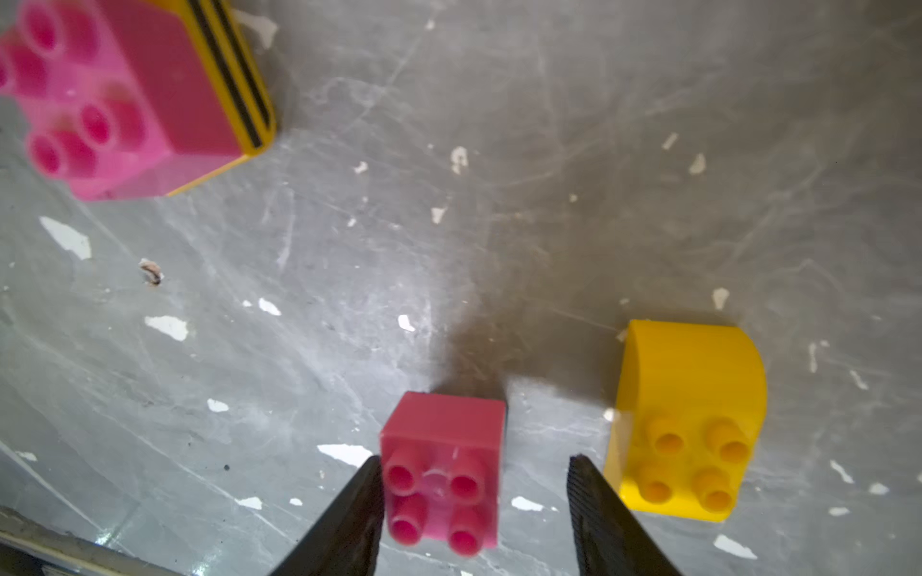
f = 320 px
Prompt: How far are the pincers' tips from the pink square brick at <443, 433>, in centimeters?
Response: 1.6cm

